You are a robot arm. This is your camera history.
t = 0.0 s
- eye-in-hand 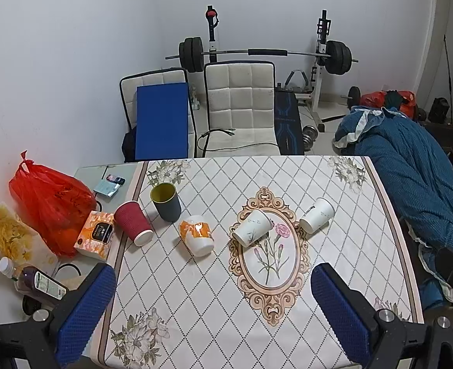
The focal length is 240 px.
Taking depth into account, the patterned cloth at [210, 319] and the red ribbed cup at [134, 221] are three hundred thirty-two millimetres apart.
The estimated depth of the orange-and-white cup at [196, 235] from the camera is five hundred ninety-five millimetres.
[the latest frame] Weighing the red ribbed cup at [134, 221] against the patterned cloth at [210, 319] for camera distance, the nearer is the patterned cloth.
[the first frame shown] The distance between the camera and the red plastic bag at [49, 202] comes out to five hundred fifty-six millimetres.
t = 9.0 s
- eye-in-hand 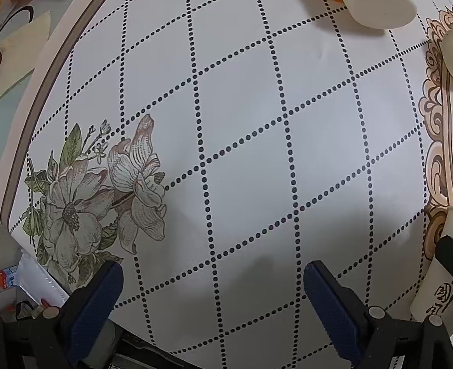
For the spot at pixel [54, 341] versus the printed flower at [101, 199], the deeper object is the printed flower at [101, 199].
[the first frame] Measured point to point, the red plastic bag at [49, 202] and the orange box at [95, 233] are one hundred seventy-four millimetres apart.
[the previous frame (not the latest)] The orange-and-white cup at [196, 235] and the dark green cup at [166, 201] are one hundred twenty-three millimetres apart.
